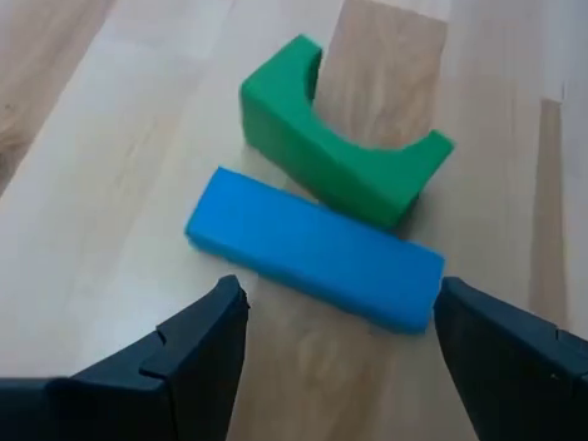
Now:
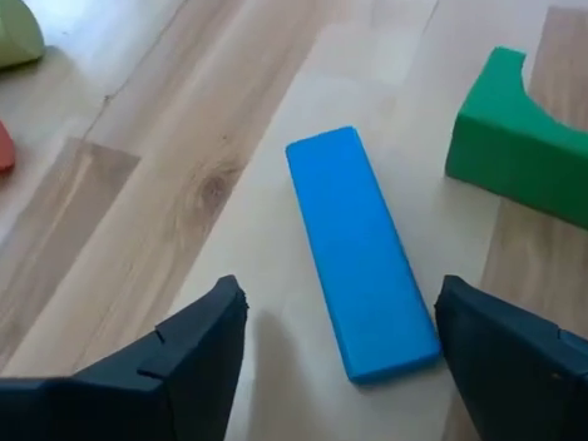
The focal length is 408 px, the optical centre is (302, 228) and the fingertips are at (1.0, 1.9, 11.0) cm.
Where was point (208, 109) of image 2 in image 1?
out of view
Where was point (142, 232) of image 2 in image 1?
out of view
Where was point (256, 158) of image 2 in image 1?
[45, 131]
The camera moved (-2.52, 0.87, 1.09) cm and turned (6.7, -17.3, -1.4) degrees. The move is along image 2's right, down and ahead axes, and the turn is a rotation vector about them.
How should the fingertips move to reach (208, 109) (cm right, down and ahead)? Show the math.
In image 1: out of view, so can't triangulate
Depth by eye: about 16.7 cm
Right of the camera = (x - centre x) * depth / focal length = (208 - 302) * 16.7 / 408 = -3.8 cm
Down from the camera = (y - centre y) * depth / focal length = (109 - 228) * 16.7 / 408 = -4.9 cm
From the fingertips = (right, down, depth) - fingertips = (-3.8, -4.9, 16.7) - (1.0, 1.9, 11.0) = (-4.8, -6.8, 5.7) cm
Between the fingers? no
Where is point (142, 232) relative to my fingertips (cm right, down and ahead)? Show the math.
In image 1: out of view, so can't triangulate
Depth by eye: about 14.5 cm
Right of the camera = (x - centre x) * depth / focal length = (142 - 302) * 14.5 / 408 = -5.7 cm
Down from the camera = (y - centre y) * depth / focal length = (232 - 228) * 14.5 / 408 = 0.1 cm
From the fingertips = (right, down, depth) - fingertips = (-5.7, 0.1, 14.5) - (1.0, 1.9, 11.0) = (-6.7, -1.8, 3.5) cm
Between the fingers? no
